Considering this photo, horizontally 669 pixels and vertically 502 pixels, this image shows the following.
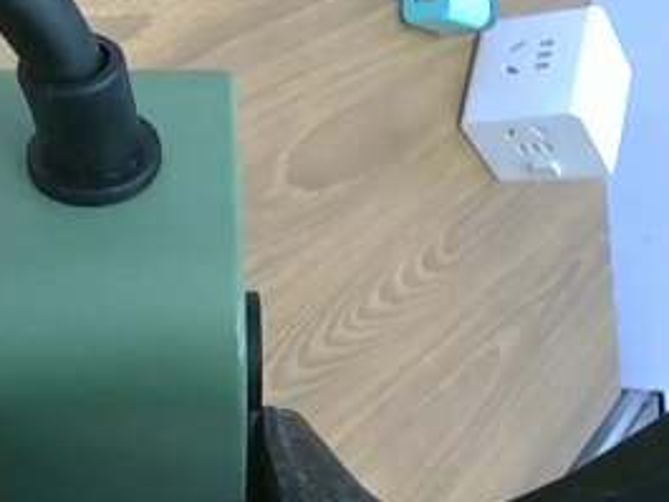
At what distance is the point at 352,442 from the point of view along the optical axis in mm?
416

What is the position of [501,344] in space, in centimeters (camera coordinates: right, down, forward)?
(8.8, 5.1, 55.2)

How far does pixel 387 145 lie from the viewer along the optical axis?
0.439 metres

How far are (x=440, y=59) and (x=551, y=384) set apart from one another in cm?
23.4

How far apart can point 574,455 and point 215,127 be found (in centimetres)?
59.6

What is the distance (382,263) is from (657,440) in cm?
27.7

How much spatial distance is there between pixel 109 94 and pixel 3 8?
1.3 centimetres

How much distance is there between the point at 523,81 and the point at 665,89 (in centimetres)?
24.7

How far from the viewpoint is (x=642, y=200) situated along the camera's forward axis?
28.74 inches

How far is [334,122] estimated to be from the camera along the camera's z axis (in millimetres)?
402

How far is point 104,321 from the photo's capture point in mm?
91

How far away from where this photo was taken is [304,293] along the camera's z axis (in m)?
0.383

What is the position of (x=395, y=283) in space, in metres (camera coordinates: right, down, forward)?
(0.025, 0.015, 0.446)

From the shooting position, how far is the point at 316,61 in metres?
0.390

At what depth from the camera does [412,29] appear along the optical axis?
0.458 metres

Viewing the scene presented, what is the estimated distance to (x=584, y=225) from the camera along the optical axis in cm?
66.4

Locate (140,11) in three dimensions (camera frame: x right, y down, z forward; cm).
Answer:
(-6.0, -7.4, 30.3)

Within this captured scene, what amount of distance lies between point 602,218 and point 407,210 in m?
0.278
